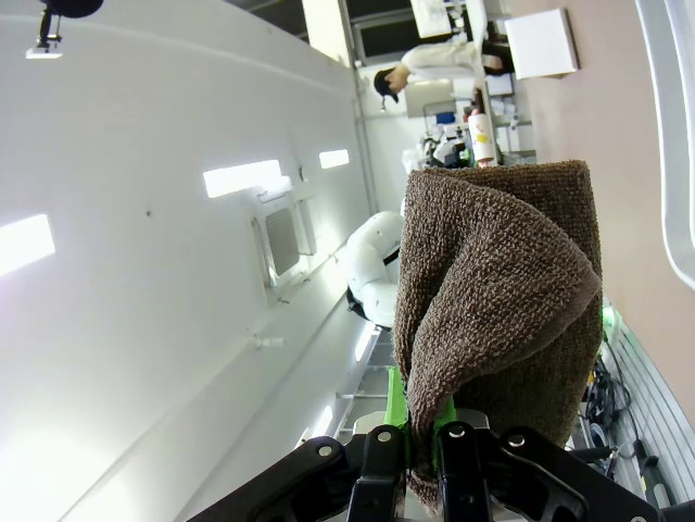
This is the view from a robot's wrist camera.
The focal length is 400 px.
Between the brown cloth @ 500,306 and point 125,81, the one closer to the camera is the brown cloth @ 500,306.
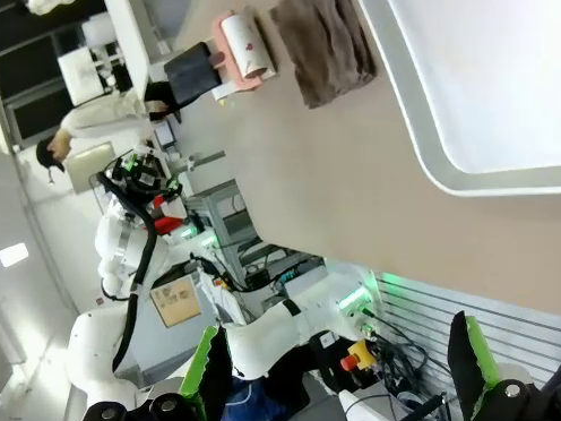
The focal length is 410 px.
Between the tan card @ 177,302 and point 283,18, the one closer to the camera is point 283,18.
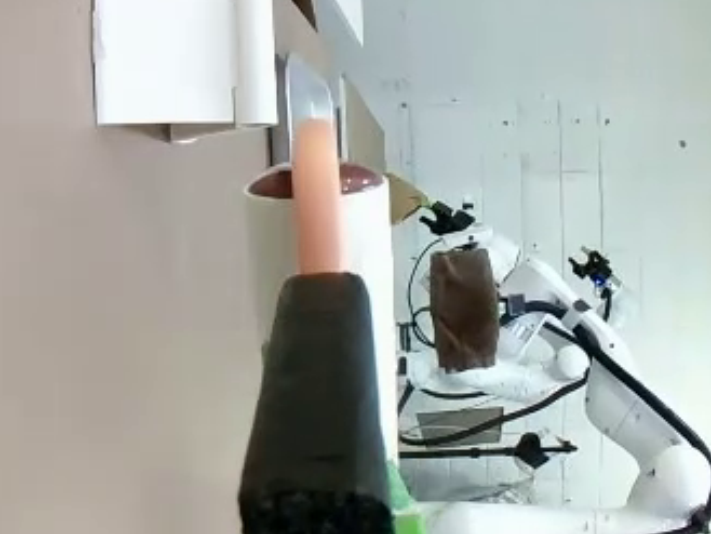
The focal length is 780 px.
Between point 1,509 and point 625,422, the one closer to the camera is point 1,509.
